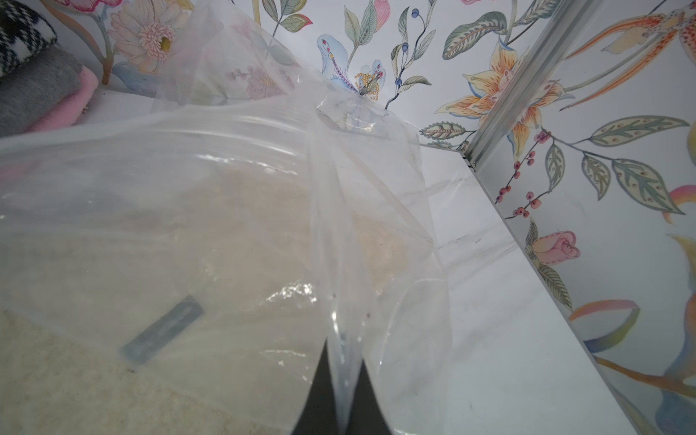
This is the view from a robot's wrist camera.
The surface at <573, 17> lies at roughly 39 centimeters from the camera.
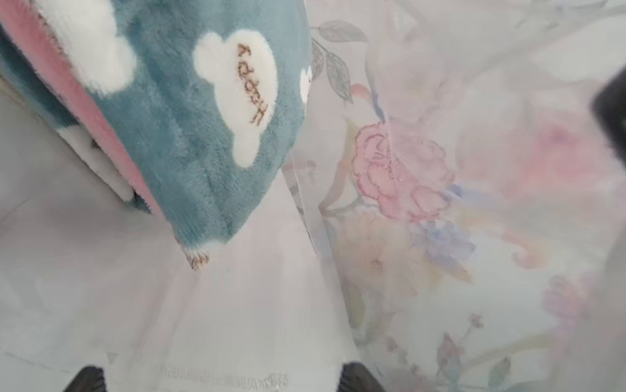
The blanket at <152, 17> lies at roughly 15 centimeters from the camera.
